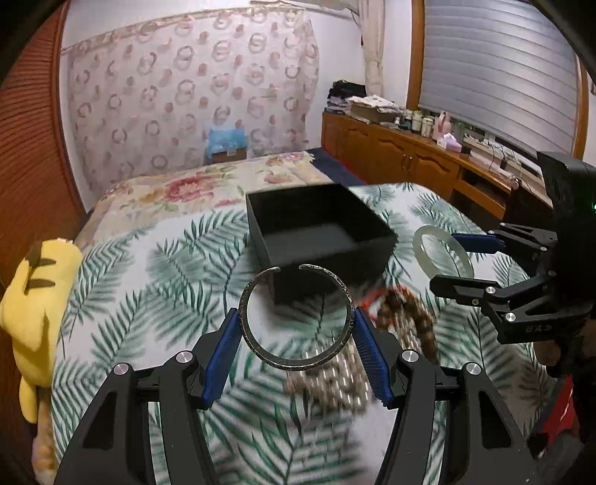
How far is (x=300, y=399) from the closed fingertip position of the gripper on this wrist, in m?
0.08

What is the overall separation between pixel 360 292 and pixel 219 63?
6.888 feet

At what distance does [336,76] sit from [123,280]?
96.05 inches

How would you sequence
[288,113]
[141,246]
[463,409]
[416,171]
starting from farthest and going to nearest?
1. [288,113]
2. [416,171]
3. [141,246]
4. [463,409]

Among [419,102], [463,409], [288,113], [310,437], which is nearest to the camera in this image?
[463,409]

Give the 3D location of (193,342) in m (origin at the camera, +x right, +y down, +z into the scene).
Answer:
(-0.092, 0.078, 0.178)

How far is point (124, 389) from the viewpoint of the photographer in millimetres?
46

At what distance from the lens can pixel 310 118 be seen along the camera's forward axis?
200.2cm

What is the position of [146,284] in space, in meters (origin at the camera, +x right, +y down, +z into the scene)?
(-0.174, 0.035, 0.221)

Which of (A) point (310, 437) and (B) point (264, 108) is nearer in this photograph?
(A) point (310, 437)

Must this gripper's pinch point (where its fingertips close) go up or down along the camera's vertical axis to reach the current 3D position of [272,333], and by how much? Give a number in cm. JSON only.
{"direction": "down", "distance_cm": 3.5}

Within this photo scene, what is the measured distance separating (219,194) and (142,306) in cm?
87.4

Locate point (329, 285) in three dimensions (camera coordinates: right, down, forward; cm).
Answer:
(3.1, 3.0, 21.9)

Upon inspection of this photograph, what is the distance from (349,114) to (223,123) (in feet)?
3.66

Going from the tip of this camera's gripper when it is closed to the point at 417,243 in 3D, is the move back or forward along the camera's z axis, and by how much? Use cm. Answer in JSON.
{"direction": "forward", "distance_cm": 3.8}

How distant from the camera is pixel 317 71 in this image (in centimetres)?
166.6

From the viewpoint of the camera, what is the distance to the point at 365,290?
232 millimetres

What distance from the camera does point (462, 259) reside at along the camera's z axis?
0.18 meters

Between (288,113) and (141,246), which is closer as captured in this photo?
(141,246)

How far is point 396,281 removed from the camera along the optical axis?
0.24 m

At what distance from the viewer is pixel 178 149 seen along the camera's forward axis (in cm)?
166.4

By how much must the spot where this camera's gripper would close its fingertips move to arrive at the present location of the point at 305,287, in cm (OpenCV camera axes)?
(0.7, -0.5, 7.6)

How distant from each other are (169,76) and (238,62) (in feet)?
1.98

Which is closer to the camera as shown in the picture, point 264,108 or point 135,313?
point 135,313

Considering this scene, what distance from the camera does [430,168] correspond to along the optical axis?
3.882ft

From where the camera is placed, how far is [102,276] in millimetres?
222

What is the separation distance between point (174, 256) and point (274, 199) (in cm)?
14.5
